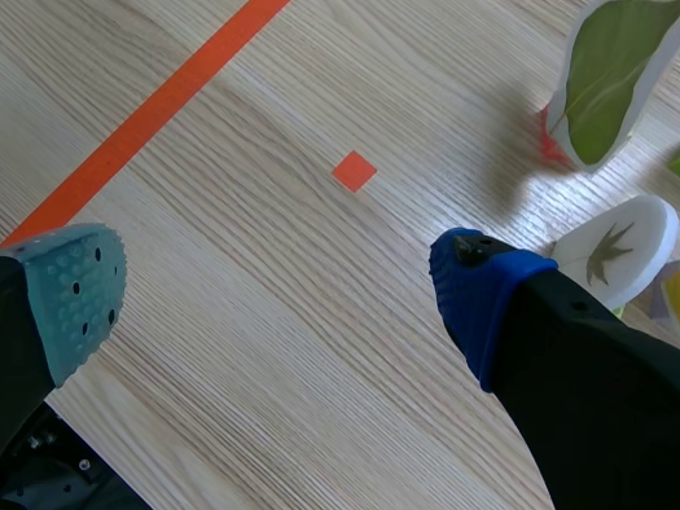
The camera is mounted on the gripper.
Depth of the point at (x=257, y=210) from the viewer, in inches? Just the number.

11.8

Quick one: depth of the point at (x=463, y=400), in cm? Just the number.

28.8

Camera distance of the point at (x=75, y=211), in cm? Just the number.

29.3

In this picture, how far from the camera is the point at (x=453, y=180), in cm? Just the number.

31.1

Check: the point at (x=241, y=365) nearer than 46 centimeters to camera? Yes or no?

yes

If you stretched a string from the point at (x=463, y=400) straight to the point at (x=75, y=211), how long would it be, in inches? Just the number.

9.8

